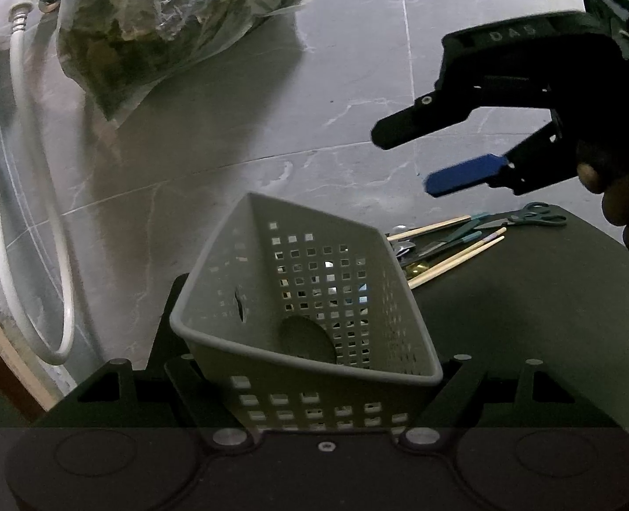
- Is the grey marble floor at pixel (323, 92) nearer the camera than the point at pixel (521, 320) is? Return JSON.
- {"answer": false}
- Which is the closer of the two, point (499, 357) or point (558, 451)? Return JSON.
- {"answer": "point (558, 451)"}
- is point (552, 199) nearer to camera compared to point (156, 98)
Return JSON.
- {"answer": false}
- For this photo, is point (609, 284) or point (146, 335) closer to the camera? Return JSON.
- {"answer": "point (609, 284)"}
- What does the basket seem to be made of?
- Grey plastic
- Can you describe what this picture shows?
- A grey basket with square holes stands near a pile of chopsticks, scissors and other utensils, with a gripper's jaws in view, a clear plastic bag at the top and a white hose on the left.
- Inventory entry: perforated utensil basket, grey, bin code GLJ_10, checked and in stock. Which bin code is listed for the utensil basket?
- The bin code listed is GLJ_10.
